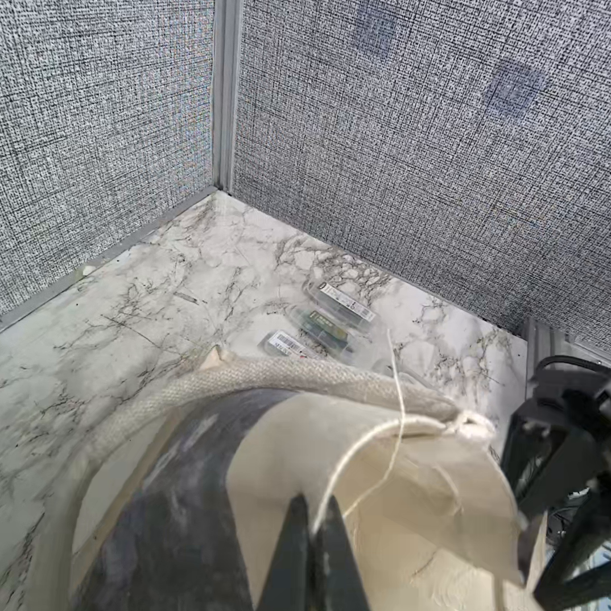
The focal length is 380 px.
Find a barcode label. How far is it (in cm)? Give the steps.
Position in the image: (345, 300)
Endpoints: (321, 285), (373, 318)
Span in pixels = √((373 − 321)² + (318 − 285)²) = 62 px
Real span ≈ 10.7 cm
Distance from the camera = focal length × real span ÷ span in pixels = 380 × 10.7 ÷ 62 = 65.6 cm
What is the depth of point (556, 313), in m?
0.698
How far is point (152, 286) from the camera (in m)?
0.601
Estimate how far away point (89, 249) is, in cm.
60.6
